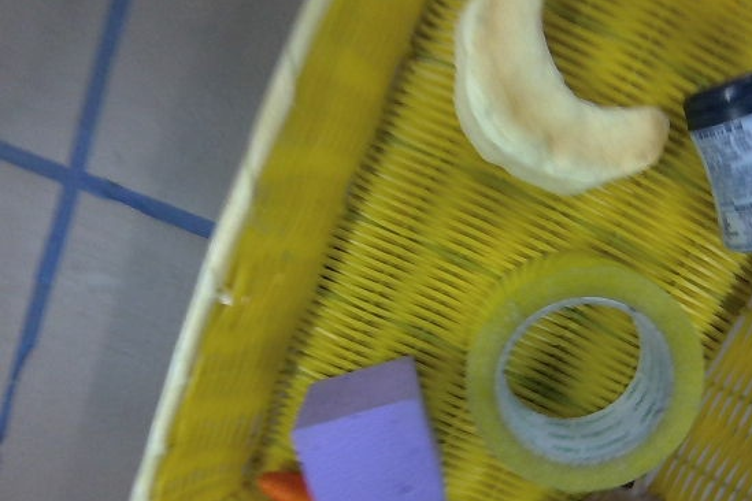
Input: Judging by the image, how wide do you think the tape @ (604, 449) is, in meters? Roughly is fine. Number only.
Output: 0.11
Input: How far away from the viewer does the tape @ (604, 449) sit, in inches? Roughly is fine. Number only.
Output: 12
